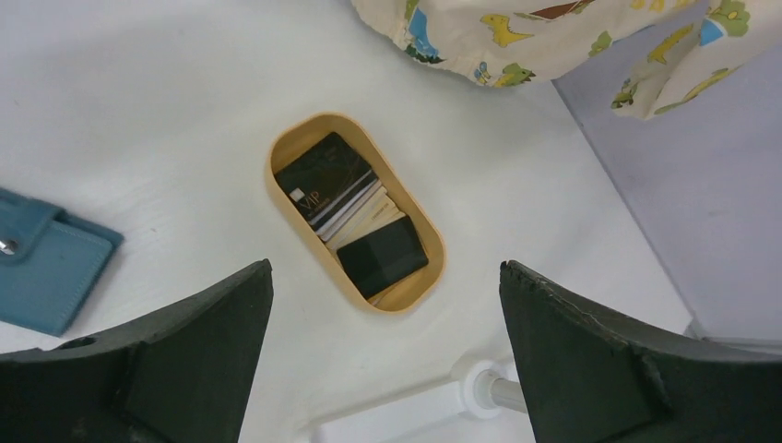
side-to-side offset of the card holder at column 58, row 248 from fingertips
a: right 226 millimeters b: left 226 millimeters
b
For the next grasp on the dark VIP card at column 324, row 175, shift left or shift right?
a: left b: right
a
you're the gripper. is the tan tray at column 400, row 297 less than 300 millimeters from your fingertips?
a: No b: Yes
b
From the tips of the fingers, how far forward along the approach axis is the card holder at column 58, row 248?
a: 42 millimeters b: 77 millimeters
b
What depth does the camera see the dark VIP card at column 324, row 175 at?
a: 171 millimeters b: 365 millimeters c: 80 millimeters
b
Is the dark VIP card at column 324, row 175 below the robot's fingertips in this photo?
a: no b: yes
a
